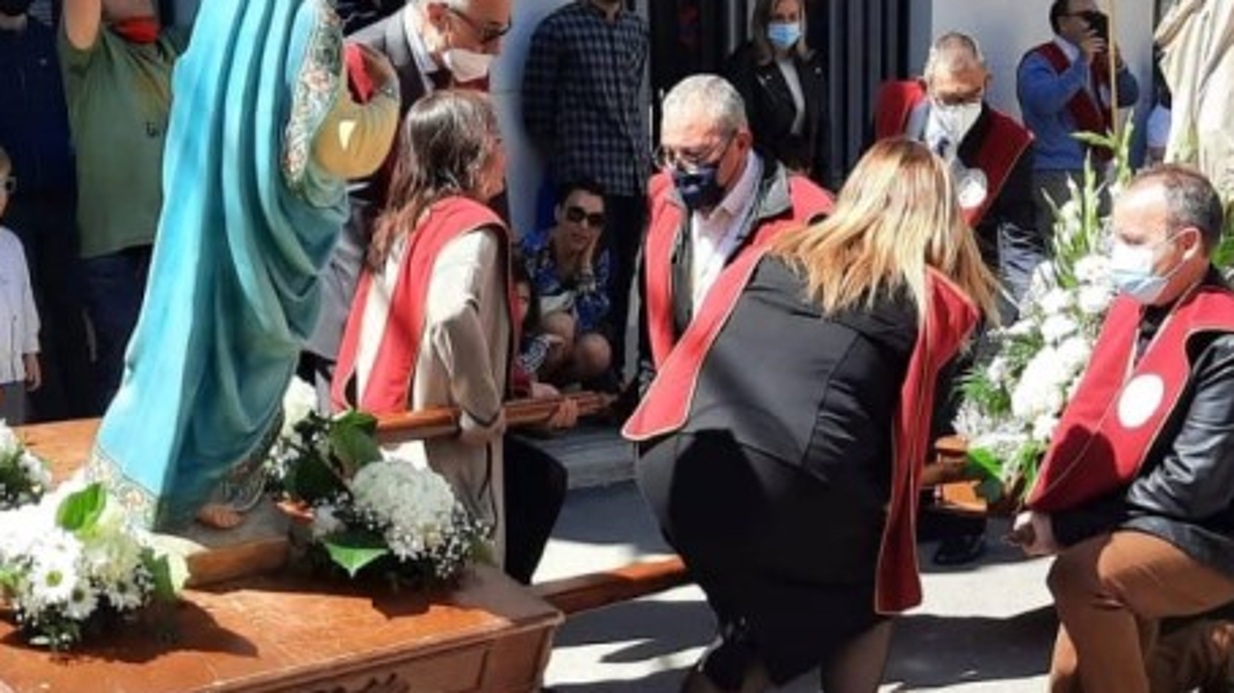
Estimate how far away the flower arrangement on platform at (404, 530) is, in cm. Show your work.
Opposite edges: (305, 531), (480, 531)
Real size ≈ 33.8 cm
Size in pixels = 480 - 305 = 175 px
Focal length ≈ 2060 px
Distance = focal length * real size / size in pixels = 2060 * 33.8 / 175 = 397.9 cm
